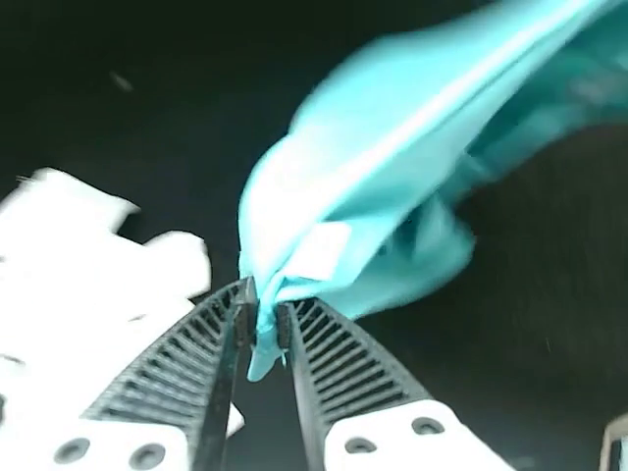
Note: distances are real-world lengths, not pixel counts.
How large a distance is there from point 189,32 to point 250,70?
77mm

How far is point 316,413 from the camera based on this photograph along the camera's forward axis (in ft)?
0.274

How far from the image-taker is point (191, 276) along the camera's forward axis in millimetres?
356

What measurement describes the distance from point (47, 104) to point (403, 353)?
396mm

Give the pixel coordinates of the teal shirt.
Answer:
(393, 166)

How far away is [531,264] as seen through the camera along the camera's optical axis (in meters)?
0.333

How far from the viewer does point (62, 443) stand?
7.1cm

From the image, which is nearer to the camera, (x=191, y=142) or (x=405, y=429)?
(x=405, y=429)

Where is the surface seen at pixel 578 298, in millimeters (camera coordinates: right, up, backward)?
(198, -50, -323)

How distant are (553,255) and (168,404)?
32.6 cm

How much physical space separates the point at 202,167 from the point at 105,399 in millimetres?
323

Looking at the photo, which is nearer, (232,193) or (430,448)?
(430,448)

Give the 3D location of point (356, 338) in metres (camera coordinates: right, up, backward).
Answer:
(0.012, -0.025, -0.104)

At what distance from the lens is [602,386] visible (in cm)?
30.8

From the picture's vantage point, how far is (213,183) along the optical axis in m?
0.384

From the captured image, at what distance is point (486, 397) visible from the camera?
1.020 feet

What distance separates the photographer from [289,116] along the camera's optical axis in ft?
1.297
